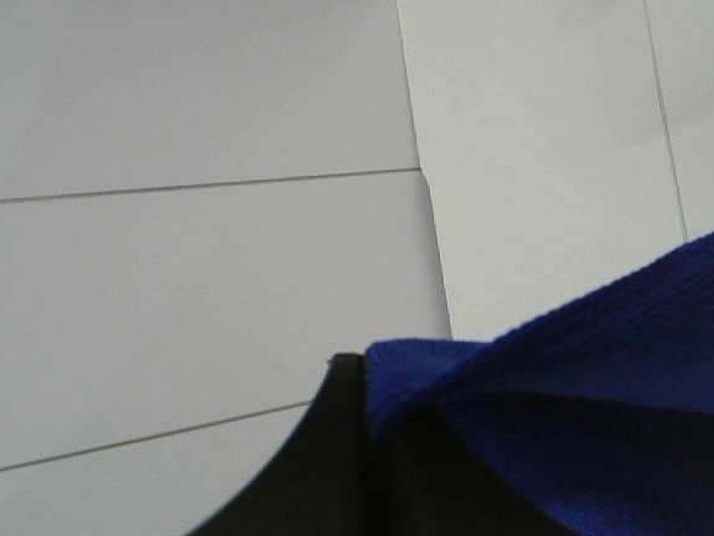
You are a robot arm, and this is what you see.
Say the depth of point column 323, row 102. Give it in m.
About 1.154 m.
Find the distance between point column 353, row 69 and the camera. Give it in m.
About 1.176 m.
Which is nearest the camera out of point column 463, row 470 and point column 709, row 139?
Point column 463, row 470.
